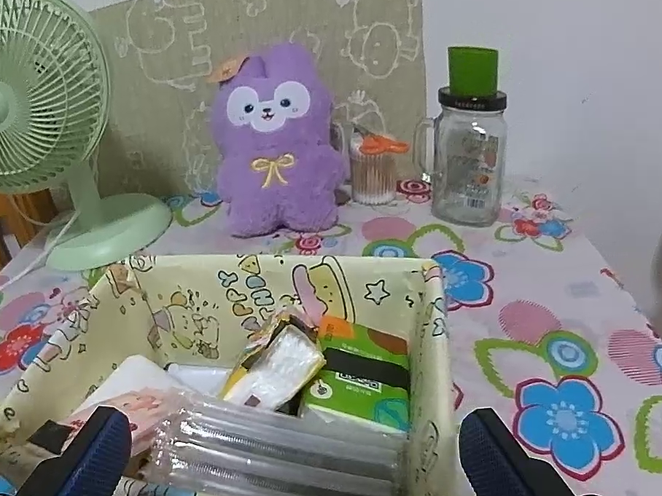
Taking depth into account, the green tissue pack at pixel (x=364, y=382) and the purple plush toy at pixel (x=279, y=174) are 28.4cm apart.
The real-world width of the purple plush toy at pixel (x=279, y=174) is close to 12.2cm.
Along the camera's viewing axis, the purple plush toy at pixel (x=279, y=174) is 44.1cm out.
